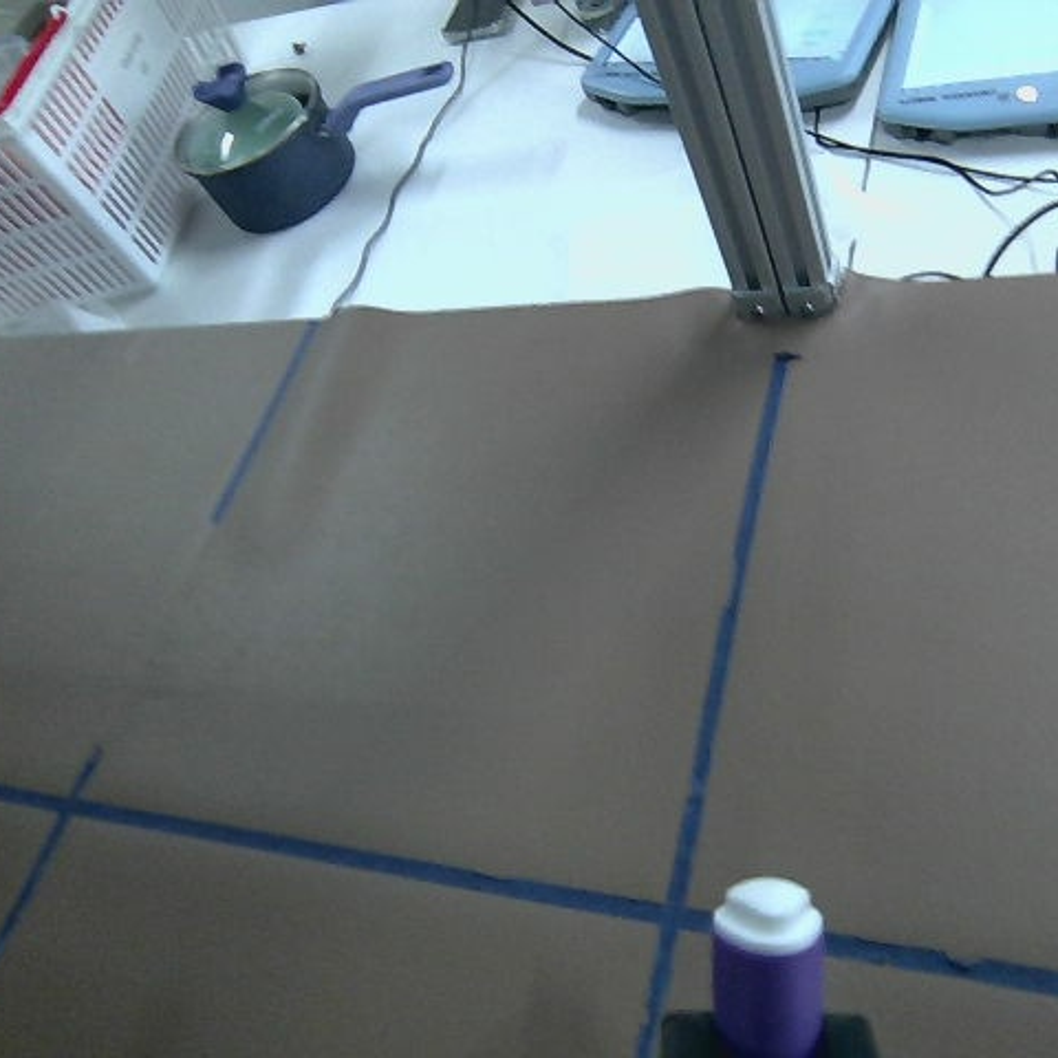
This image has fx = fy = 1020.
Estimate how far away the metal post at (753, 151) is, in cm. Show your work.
True size ≈ 6.5 cm
Endpoints: (692, 169), (804, 137)
Apparent size = √((804 - 692)² + (169 - 137)²) = 116 px
Distance = focal length × true size / apparent size = 1020 × 6.5 / 116 = 57.2 cm
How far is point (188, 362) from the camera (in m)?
0.848
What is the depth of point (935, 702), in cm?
49.4
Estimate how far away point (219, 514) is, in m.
0.732
